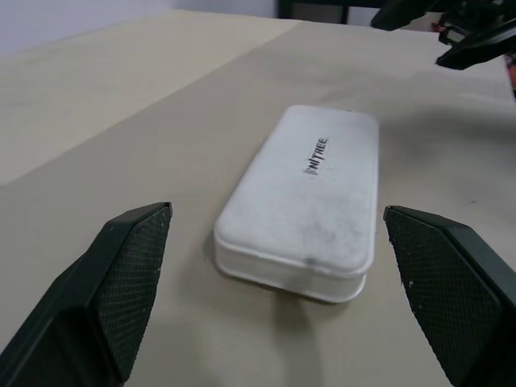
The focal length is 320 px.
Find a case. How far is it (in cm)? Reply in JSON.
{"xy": [306, 197], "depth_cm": 18.6}
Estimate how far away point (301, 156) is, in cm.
22.4
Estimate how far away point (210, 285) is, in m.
0.174
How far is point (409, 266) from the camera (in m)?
0.088
